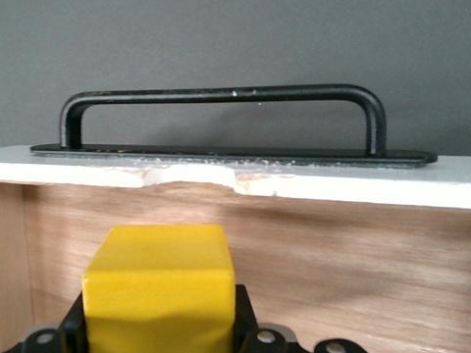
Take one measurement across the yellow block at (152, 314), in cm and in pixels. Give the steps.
True span ≈ 4.8 cm
Edge pixels: (86, 315), (234, 313)
Apparent span = sqrt((234 - 86)^2 + (315 - 313)^2) = 148 px
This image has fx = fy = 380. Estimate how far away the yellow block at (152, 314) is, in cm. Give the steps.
Distance from the camera = focal length * true span / apparent span = 380 * 4.8 / 148 = 12.3 cm
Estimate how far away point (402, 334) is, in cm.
20.2
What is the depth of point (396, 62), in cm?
28.2
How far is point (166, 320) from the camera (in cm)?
12.2
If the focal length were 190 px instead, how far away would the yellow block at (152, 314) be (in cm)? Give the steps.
Distance from the camera = focal length * true span / apparent span = 190 * 4.8 / 148 = 6.2 cm
